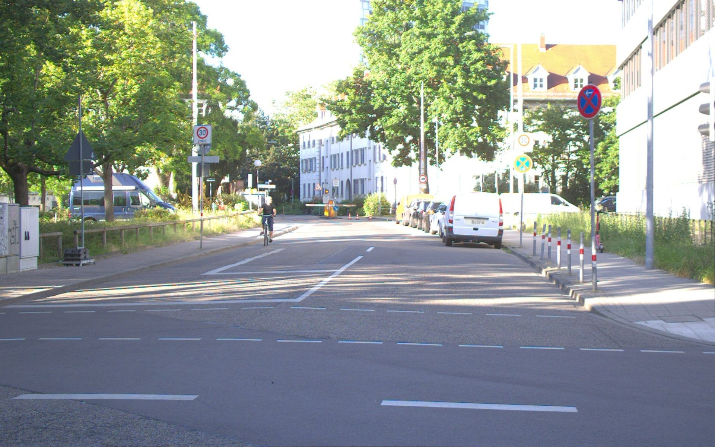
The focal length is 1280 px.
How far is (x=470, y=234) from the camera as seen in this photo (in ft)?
136

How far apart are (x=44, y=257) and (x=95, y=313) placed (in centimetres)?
985

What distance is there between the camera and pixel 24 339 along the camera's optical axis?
1471cm

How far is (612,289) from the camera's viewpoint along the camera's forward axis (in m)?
22.1

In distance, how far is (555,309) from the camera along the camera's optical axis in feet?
64.0

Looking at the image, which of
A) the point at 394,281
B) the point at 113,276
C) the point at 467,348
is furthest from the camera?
the point at 113,276

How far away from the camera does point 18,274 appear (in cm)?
2626

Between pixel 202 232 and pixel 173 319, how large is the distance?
29.0m

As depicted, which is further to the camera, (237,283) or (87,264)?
(87,264)

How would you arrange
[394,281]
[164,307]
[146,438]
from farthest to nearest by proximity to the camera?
[394,281] > [164,307] > [146,438]

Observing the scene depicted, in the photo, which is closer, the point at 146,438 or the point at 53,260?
the point at 146,438

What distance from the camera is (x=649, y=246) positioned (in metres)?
33.6

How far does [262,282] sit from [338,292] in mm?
3466

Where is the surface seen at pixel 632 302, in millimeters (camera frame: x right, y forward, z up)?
(4258, 19608, -1271)

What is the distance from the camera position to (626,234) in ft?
123

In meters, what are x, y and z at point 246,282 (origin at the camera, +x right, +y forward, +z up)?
(-2.09, 24.54, -1.22)

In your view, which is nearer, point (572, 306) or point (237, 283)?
point (572, 306)

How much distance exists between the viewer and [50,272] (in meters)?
27.8

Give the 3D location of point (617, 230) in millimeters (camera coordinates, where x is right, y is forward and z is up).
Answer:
(7808, 37936, -339)

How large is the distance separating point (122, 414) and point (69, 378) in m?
2.27

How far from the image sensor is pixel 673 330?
16377mm

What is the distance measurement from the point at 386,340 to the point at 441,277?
11.6 m

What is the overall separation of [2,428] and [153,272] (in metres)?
20.9
